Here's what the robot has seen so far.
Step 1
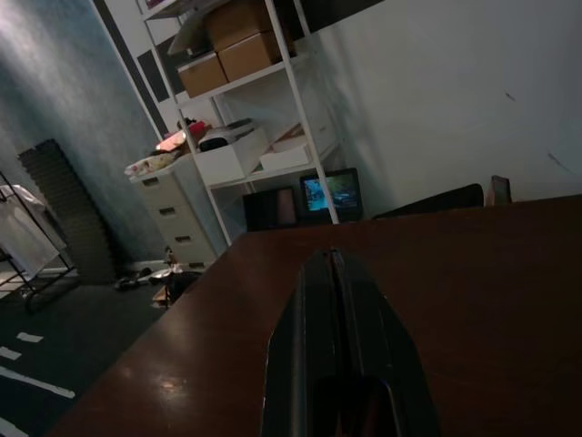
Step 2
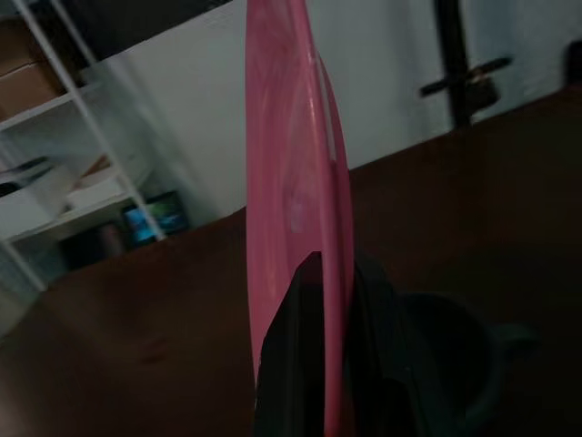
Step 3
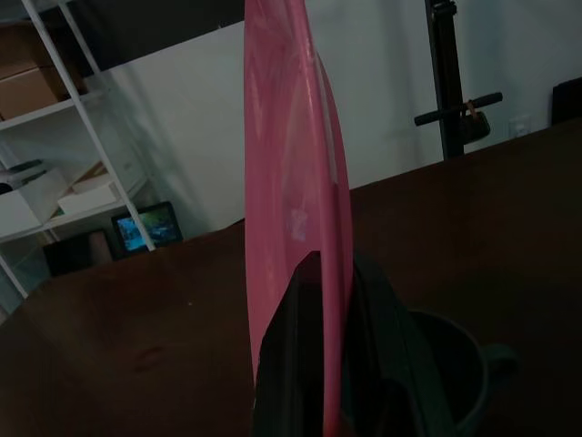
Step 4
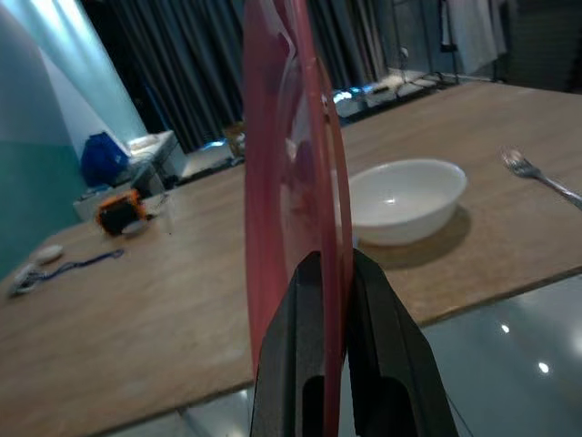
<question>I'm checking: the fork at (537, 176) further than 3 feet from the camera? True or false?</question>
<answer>False.</answer>
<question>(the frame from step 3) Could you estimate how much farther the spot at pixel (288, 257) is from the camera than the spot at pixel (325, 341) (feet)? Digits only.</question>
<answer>0.3</answer>
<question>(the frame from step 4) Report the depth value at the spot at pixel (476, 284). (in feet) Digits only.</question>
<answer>1.0</answer>
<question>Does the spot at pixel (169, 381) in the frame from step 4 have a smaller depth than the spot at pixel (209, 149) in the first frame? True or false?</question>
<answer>True.</answer>
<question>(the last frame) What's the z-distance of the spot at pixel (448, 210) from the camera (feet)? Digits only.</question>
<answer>1.2</answer>
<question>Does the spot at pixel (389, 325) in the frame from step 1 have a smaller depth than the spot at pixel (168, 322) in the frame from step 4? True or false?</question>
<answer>True.</answer>
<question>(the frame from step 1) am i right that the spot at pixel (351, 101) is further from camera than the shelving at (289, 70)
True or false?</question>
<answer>True.</answer>
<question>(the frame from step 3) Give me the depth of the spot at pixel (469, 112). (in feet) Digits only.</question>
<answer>3.2</answer>
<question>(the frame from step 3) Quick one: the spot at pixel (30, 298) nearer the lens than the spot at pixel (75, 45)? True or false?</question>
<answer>True.</answer>
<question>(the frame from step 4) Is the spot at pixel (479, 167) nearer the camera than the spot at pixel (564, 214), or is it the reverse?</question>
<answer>spot at pixel (564, 214)</answer>
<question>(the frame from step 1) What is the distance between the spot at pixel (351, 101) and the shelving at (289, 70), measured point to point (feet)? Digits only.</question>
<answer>0.9</answer>
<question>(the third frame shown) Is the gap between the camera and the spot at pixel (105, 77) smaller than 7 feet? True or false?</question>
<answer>True.</answer>
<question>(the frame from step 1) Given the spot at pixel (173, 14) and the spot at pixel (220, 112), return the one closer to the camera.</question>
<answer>spot at pixel (173, 14)</answer>
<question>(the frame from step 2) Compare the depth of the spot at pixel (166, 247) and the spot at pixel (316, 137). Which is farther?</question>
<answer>spot at pixel (166, 247)</answer>
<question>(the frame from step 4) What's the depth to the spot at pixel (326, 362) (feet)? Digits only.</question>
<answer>0.2</answer>
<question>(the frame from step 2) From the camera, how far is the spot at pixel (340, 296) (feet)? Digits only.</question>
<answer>0.2</answer>
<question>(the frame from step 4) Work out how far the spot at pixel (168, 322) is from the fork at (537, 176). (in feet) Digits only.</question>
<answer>1.4</answer>
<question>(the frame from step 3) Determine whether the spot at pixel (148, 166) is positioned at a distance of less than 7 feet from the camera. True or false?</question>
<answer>True.</answer>
